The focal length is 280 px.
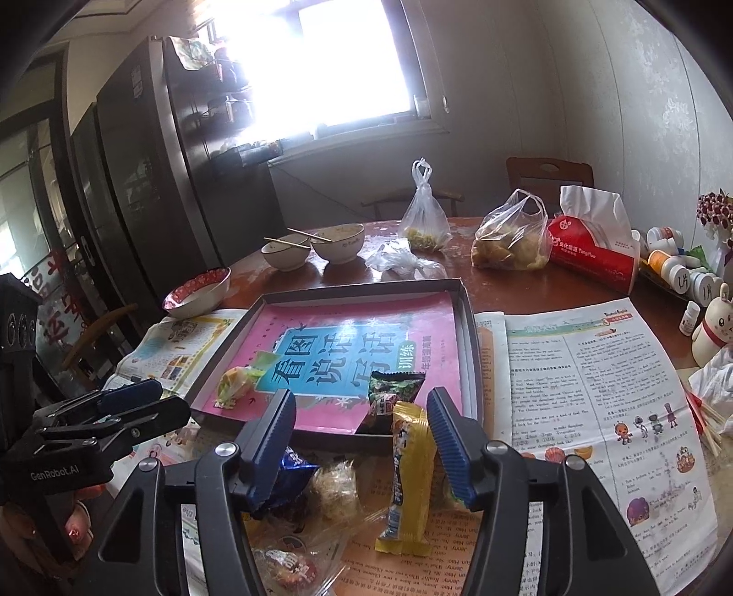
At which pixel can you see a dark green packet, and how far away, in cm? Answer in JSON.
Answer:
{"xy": [394, 390], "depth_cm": 23.0}

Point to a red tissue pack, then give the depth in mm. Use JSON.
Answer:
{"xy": [596, 257], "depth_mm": 324}

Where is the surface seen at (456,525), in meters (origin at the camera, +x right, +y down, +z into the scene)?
(0.068, 0.149, 0.157)

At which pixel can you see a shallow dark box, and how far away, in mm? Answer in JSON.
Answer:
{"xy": [367, 287], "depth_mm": 389}

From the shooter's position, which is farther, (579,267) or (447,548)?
(579,267)

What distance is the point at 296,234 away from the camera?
0.62 meters

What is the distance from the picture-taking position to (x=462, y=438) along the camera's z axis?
84 millimetres

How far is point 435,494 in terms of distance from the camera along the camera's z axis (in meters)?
0.18

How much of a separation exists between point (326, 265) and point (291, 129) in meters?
1.12

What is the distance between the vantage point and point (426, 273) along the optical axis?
39.7 cm

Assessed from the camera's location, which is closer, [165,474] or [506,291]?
[165,474]

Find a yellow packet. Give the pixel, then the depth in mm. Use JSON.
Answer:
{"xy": [408, 472], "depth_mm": 163}

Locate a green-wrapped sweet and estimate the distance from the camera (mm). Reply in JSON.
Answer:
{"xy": [236, 383], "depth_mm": 278}

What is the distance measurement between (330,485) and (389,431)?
6.4 centimetres

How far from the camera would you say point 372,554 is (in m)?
0.15

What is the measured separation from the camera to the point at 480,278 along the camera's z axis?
42.4 cm

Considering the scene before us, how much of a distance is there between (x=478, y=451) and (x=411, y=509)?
112 mm

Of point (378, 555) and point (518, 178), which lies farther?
point (518, 178)

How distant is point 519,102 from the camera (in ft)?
2.77

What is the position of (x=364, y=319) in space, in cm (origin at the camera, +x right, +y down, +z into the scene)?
(0.1, -0.1, 36.8)

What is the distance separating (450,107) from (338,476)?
1.39 metres

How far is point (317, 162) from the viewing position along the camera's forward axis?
123.6 cm
